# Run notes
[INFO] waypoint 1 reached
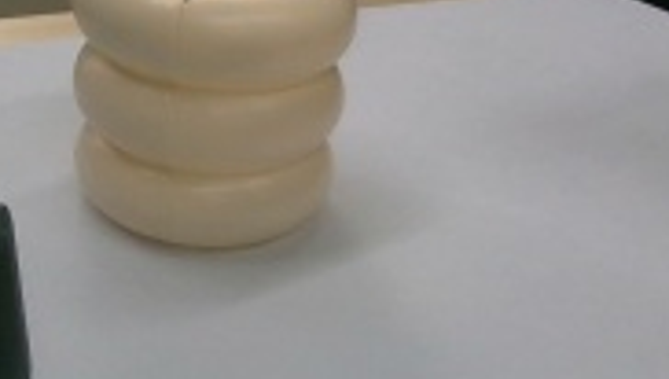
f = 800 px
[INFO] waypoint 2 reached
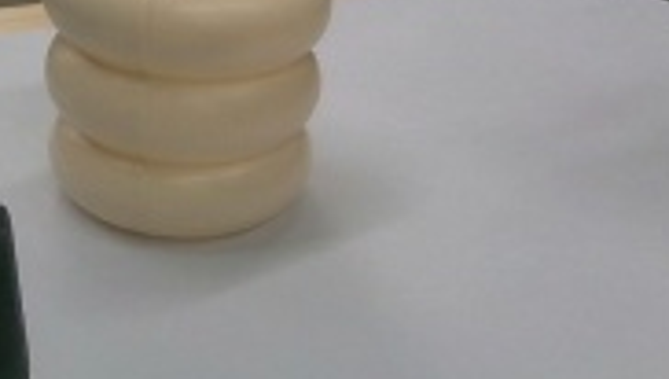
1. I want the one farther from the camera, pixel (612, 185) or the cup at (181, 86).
Pixel (612, 185).
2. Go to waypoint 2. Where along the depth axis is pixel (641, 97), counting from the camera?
0.477 metres.
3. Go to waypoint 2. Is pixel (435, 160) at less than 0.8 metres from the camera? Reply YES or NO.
YES.
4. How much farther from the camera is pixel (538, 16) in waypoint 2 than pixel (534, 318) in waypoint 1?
0.297 metres.
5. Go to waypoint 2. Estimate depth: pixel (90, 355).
0.243 metres.
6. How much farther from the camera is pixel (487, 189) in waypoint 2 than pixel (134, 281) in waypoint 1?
0.081 metres.
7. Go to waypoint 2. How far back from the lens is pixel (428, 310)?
0.282 metres.
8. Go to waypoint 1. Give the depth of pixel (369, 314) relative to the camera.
0.283 metres.
